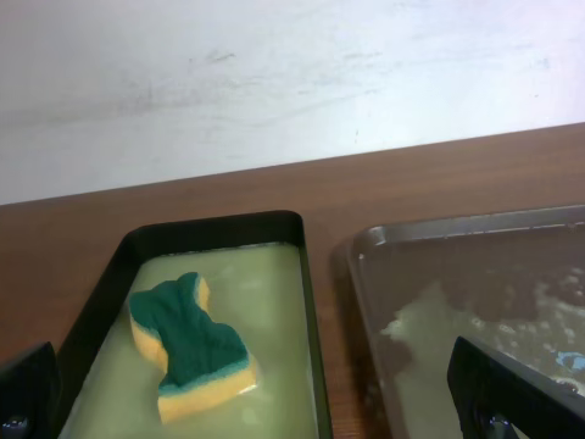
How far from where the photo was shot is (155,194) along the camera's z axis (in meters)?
0.574

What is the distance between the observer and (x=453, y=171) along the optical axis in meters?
0.543

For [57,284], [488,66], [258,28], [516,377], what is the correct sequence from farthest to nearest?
[488,66]
[258,28]
[57,284]
[516,377]

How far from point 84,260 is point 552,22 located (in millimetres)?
678

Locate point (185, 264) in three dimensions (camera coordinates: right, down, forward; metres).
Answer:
(-0.113, 0.047, 0.410)

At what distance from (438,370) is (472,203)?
0.248 meters

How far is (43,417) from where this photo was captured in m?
0.083

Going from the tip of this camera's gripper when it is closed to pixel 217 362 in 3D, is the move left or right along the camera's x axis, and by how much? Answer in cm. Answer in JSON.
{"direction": "left", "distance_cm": 4.1}

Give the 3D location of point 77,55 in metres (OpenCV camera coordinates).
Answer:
(-0.290, -0.221, 0.507)

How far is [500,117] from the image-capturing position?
62.1cm

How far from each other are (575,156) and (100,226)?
2.065 ft

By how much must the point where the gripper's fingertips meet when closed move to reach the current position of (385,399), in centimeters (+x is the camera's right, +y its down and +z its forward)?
(7.0, 8.3, 16.9)

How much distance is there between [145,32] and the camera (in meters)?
0.503

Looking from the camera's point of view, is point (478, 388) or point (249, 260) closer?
point (478, 388)

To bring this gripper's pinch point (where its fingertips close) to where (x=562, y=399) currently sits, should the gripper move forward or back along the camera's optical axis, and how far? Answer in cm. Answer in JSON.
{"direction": "back", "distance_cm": 2.3}

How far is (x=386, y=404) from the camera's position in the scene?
0.858 ft

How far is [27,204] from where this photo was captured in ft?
1.946

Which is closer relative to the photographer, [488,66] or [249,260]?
[249,260]

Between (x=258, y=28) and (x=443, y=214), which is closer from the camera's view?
(x=443, y=214)

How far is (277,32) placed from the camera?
0.523m

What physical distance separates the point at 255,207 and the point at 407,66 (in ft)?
0.960

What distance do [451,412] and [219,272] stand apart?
0.758 ft

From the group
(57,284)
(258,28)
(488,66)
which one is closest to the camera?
(57,284)

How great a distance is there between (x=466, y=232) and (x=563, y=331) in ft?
0.437

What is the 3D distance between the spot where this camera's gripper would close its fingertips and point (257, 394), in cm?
19.6

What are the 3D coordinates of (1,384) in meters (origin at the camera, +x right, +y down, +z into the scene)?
(-0.055, 0.031, 0.069)

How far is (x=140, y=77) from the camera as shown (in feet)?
1.739
